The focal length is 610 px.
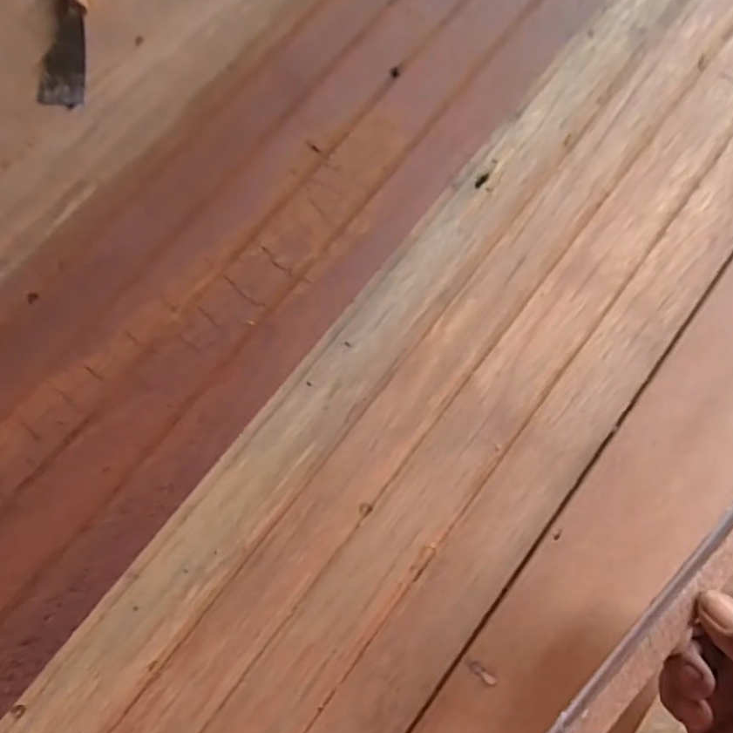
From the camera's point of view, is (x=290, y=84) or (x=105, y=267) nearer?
(x=105, y=267)

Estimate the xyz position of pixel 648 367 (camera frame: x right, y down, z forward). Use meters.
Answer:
(0.197, 0.003, 0.432)

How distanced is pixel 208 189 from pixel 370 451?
23.8cm

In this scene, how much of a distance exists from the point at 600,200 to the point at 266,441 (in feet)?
1.021

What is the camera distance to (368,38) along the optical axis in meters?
0.548

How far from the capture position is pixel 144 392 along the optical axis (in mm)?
425

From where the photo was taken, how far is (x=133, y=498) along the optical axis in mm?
395

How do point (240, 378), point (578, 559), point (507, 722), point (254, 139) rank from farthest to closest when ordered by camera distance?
point (254, 139) > point (240, 378) > point (578, 559) > point (507, 722)

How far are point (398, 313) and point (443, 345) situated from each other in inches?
1.59

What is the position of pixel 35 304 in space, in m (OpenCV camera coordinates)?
(-0.243, -0.043, 0.450)

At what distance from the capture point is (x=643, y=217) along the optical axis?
0.479m

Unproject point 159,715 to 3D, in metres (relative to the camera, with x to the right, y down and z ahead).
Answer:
(-0.126, 0.212, 0.343)

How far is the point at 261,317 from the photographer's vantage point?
1.470 ft

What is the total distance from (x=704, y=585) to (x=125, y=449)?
35.6 cm

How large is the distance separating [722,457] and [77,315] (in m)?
0.457

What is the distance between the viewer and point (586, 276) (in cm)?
46.0

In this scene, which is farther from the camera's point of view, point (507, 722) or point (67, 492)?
point (67, 492)

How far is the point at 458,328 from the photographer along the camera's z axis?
44.4 centimetres

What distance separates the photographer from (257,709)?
346 mm

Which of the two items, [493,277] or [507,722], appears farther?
[493,277]

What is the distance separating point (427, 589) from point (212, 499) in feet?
0.502

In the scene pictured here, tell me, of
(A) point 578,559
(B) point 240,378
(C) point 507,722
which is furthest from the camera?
(B) point 240,378

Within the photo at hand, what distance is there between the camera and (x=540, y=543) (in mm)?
382
